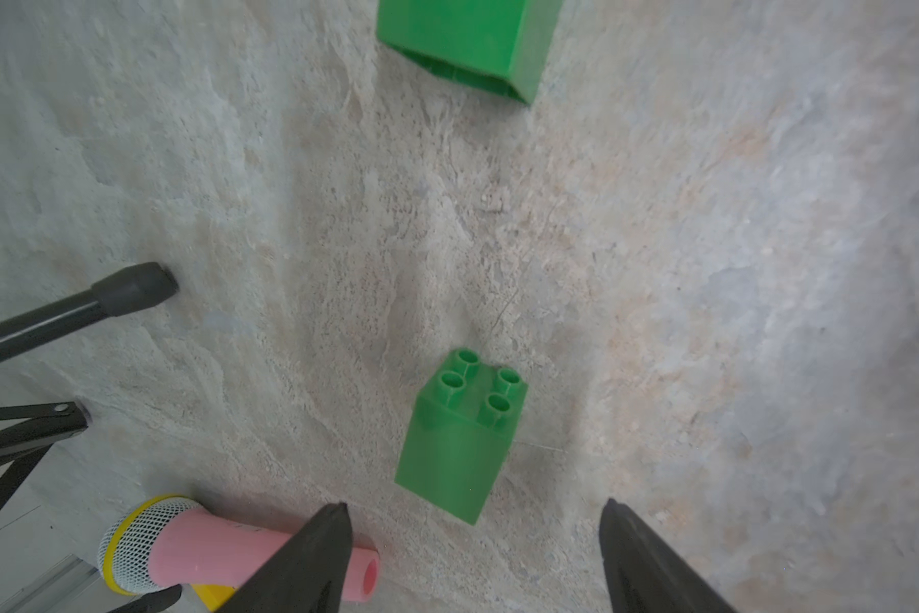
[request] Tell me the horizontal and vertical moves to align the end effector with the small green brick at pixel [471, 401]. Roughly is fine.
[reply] Move 0 cm left and 2 cm up to align with the small green brick at pixel [471, 401].
